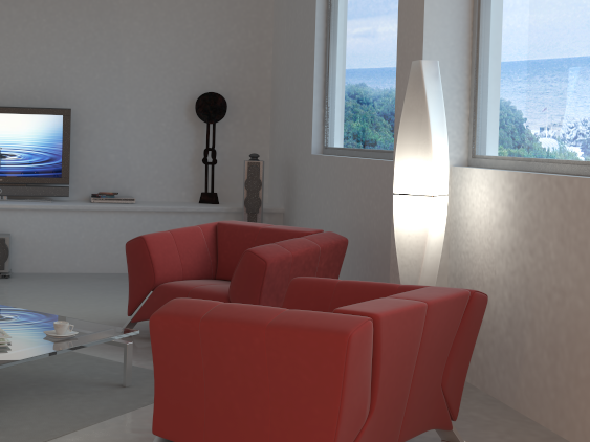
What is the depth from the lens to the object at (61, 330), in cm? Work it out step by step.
Edges: (44, 331), (78, 332)
Real size across the view ≈ 17.2 cm
Size in pixels = √((78 - 44)² + (332 - 331)²) = 34 px
Focal length ≈ 930 px
Depth = focal length · real size / size in pixels = 930 · 17.2 / 34 = 470.5 cm
